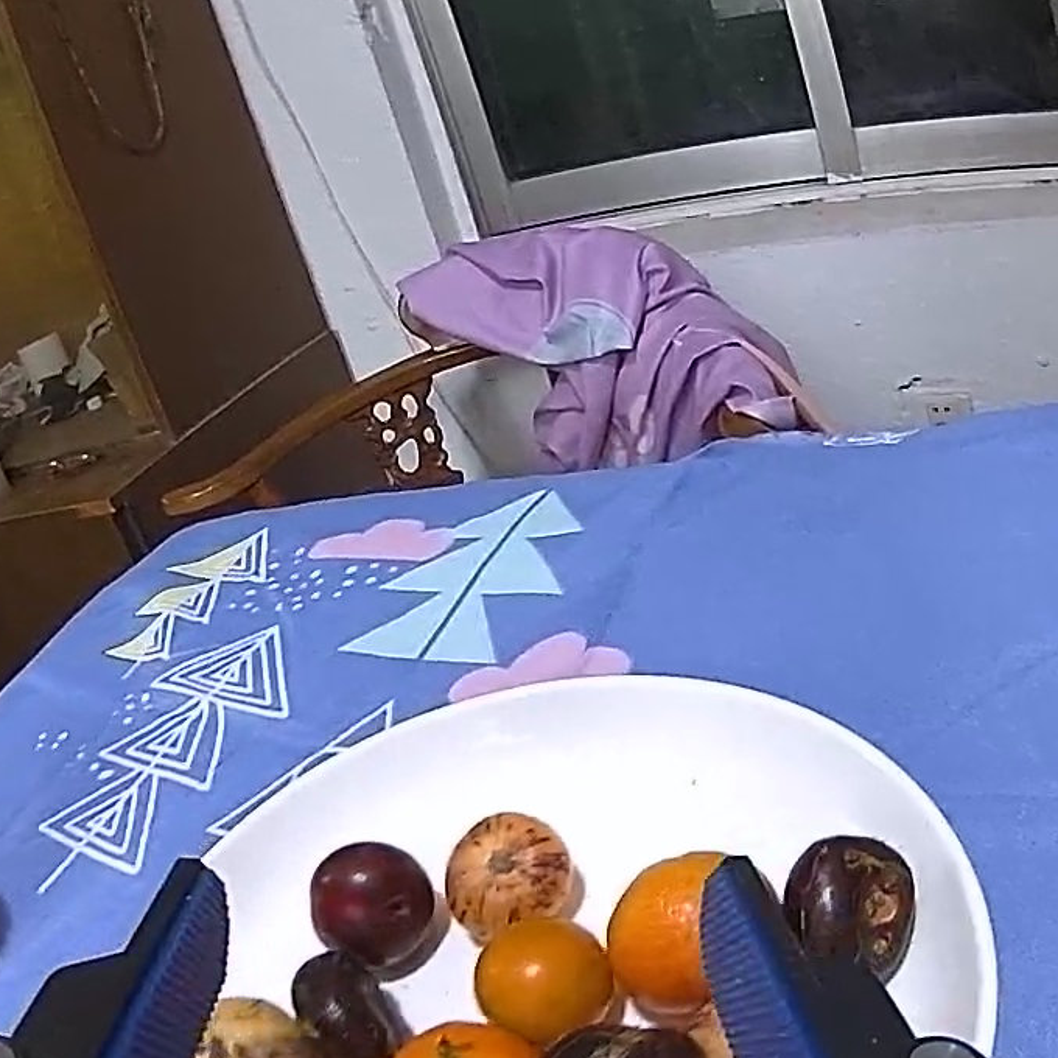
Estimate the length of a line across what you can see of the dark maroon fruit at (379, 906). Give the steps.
Physical size ≈ 4.1 cm
Edges: (316, 871), (431, 935)
Size in pixels = √((431 − 316)² + (935 − 871)²) = 132 px
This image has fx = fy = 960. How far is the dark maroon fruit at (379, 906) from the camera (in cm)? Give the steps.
Distance = focal length × physical size ÷ size in pixels = 960 × 4.1 ÷ 132 = 29.8 cm
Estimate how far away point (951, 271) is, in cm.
105.6
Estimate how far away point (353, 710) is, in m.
0.433
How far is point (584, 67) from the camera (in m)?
1.240
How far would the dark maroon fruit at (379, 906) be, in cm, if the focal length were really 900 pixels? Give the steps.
Distance = focal length × physical size ÷ size in pixels = 900 × 4.1 ÷ 132 = 28.0 cm
